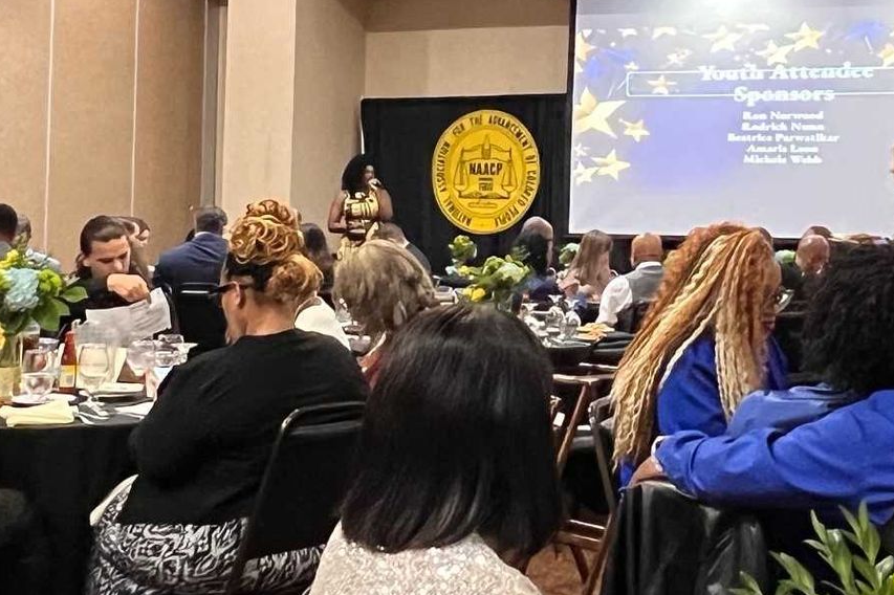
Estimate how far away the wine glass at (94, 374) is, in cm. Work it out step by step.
Endpoints: (100, 342), (99, 415)
True span ~ 23.7 cm
Apparent span = sqrt((100 - 99)**2 + (415 - 342)**2) = 73 px
Focal length ~ 1430 px
Distance = focal length * true span / apparent span = 1430 * 23.7 / 73 = 464.3 cm
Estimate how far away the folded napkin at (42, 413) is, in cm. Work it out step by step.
Endpoints: (0, 414), (76, 408)
True span ~ 21.7 cm
Apparent span = sqrt((76 - 0)**2 + (414 - 408)**2) = 76 px
Distance = focal length * true span / apparent span = 1430 * 21.7 / 76 = 408.3 cm
